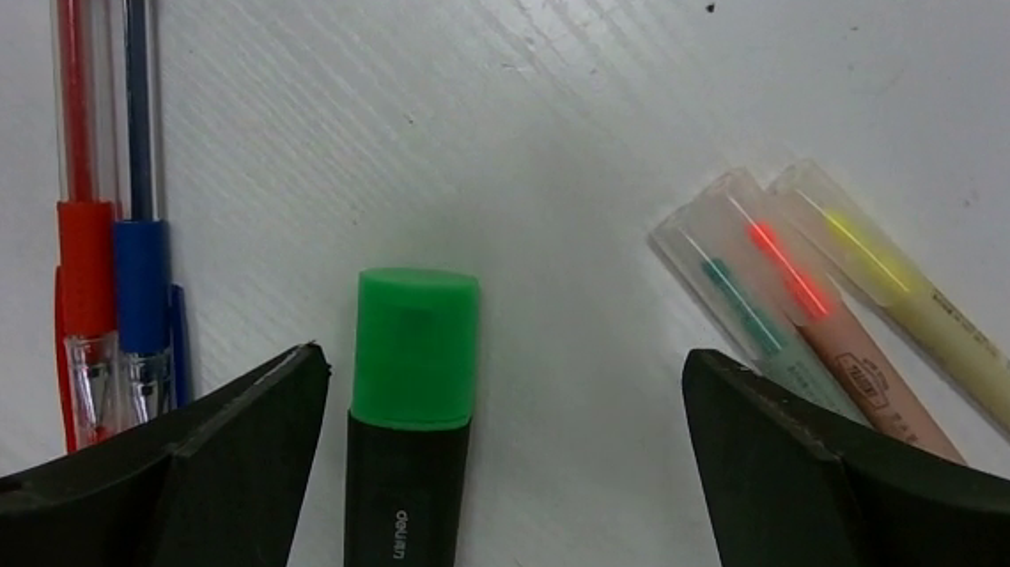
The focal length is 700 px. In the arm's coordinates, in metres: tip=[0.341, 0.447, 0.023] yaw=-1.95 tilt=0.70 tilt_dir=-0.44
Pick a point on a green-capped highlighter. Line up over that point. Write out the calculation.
Green-capped highlighter: at (419, 316)
Going straight down, the gripper lands at: (498, 342)
Offset right in the picture ~ -0.018 m
Offset up in the picture ~ 0.010 m
Picture right, in the arm's axes = (cos(yaw), sin(yaw)) = (cos(-1.95), sin(-1.95)) = (-0.370, -0.929)
Picture up, in the arm's axes = (-sin(yaw), cos(yaw)) = (0.929, -0.370)
Move = offset right * picture right + offset up * picture up = -0.018 * (-0.370, -0.929) + 0.010 * (0.929, -0.370) = (0.016, 0.013) m
Goal = tip + move = (0.341, 0.447) + (0.016, 0.013) = (0.357, 0.460) m
Length of the move = sqrt(0.016**2 + 0.013**2) = 0.021 m
Lined up already (within 0.02 m)? 0.021 >= 0.02, so no
